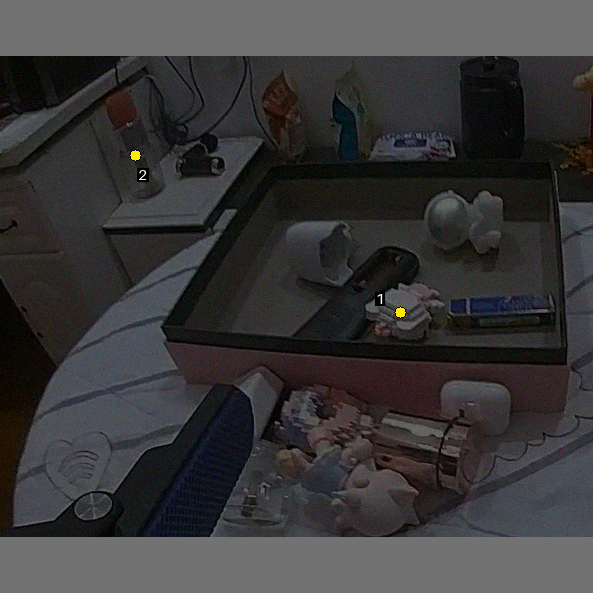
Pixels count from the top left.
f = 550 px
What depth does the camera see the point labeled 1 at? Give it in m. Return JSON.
{"result_m": 0.385}
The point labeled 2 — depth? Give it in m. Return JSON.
{"result_m": 1.243}
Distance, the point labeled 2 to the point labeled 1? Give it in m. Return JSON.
{"result_m": 1.030}
